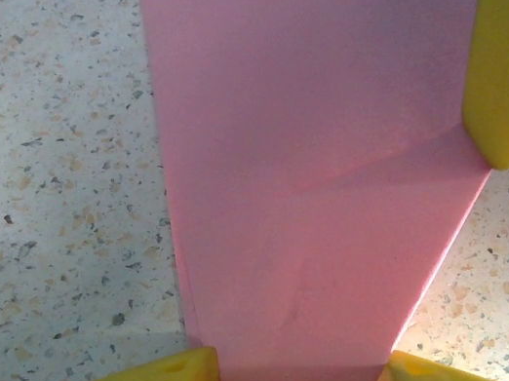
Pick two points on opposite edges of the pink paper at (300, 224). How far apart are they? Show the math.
Actual size ≈ 8.6 cm
Edges: (174, 236), (469, 209)
Size in the image = √((469 - 174)² + (236 - 209)²) = 296 px
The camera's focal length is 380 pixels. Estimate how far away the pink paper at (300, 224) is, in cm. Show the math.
Depth = focal length · actual size / size in the image = 380 · 8.6 / 296 = 11.0 cm
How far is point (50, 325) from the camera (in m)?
0.106
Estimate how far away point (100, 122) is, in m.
0.124
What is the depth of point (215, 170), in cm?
11.6
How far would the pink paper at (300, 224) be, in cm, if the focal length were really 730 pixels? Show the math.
Depth = focal length · actual size / size in the image = 730 · 8.6 / 296 = 21.2 cm
